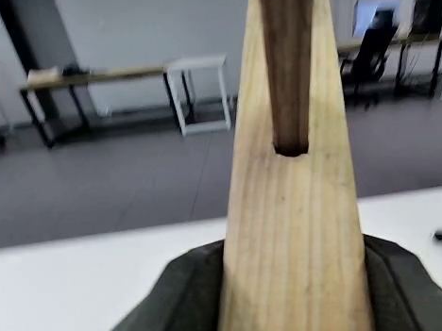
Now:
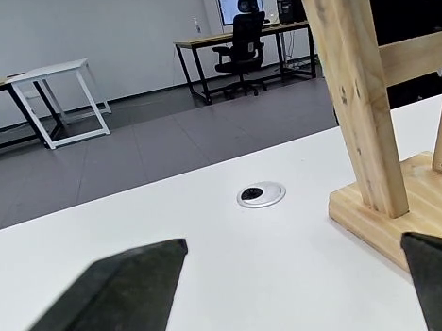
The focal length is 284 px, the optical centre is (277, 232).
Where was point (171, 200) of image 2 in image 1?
hidden
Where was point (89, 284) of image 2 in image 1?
on the gripper
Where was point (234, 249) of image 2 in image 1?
hidden
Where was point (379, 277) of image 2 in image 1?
out of view
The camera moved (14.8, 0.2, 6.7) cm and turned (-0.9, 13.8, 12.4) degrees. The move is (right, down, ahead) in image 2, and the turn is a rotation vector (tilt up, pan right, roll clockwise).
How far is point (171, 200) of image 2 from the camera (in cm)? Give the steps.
Match in image 1: hidden, so can't triangulate
Estimated depth ≈ 39.2 cm
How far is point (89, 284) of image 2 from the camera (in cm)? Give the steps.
Match in image 1: it moves with the camera, so can't triangulate
Estimated depth ≈ 6.1 cm
